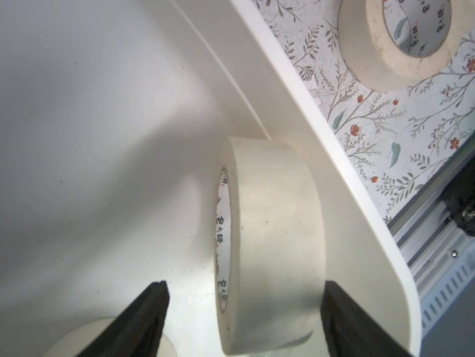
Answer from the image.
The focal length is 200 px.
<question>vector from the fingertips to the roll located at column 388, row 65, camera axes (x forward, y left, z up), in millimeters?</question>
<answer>(85, -134, 146)</answer>
